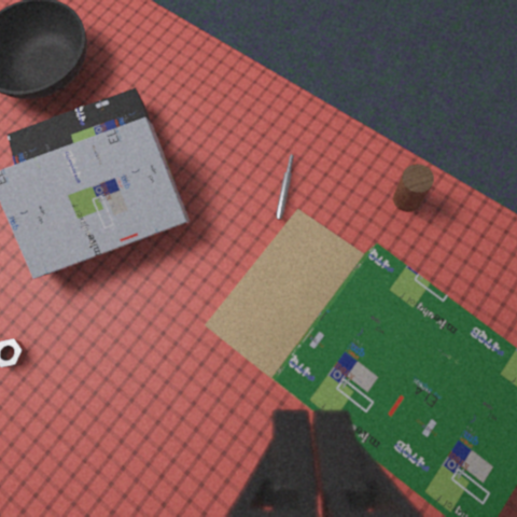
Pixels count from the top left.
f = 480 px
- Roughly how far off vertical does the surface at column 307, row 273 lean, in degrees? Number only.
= 90
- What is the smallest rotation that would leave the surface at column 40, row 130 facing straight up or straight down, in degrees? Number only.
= 0
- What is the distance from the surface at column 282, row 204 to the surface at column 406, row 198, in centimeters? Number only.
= 9.8
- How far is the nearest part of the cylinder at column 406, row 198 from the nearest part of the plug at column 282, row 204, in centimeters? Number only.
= 8.6
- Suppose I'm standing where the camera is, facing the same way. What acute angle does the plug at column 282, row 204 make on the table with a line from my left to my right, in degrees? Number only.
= 78
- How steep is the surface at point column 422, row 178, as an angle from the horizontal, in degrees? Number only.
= 0
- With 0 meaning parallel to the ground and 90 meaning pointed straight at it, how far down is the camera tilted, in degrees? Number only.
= 73
